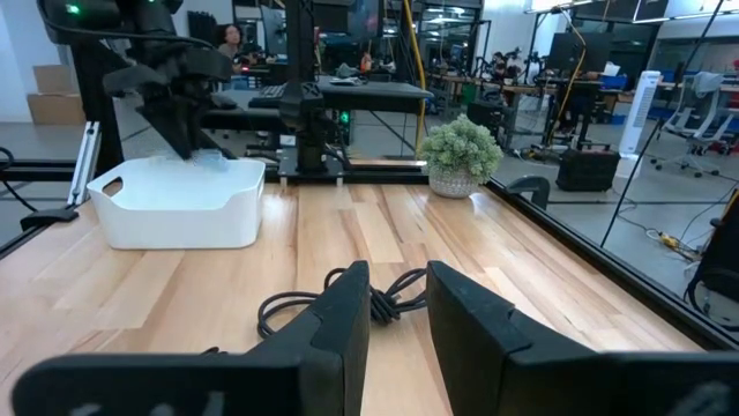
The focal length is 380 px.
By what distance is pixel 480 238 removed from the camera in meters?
0.589

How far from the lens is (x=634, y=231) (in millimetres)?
3085

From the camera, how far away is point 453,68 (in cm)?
485.2

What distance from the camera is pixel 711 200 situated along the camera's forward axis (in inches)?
148.43

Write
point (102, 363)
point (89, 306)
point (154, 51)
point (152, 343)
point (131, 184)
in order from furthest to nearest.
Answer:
point (131, 184) → point (154, 51) → point (89, 306) → point (152, 343) → point (102, 363)

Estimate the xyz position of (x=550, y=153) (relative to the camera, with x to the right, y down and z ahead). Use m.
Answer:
(2.149, -0.665, 4.394)

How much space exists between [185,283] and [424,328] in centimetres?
26.7

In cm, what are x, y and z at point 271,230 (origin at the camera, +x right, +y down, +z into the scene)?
(-14.3, 3.1, 55.3)

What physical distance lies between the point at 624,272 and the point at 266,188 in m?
0.587

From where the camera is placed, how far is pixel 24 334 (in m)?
0.330

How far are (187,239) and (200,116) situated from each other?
169 mm

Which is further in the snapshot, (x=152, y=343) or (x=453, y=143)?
(x=453, y=143)

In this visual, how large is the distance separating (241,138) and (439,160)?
0.708 m

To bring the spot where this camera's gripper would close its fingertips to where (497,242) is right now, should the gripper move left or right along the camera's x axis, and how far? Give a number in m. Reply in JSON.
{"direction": "right", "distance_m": 0.190}

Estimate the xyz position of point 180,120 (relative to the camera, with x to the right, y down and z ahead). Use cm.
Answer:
(-23.8, -11.2, 47.1)

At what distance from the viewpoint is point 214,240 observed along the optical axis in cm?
48.1

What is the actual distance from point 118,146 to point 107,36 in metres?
0.298

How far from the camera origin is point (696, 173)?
4612 millimetres

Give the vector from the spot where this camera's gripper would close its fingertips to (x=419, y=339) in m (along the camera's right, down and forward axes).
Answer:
(0.040, 0.109, 0.259)

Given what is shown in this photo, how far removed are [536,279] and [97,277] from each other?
0.529 metres

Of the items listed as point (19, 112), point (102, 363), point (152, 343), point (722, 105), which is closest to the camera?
point (102, 363)

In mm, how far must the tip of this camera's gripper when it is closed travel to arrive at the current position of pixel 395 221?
515

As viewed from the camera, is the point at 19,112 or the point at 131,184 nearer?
the point at 131,184

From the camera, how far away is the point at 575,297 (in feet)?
1.499

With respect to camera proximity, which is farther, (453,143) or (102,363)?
(453,143)

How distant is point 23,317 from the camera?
34.8 cm

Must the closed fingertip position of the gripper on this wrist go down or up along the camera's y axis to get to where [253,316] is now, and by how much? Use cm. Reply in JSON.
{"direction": "down", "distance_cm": 9.0}
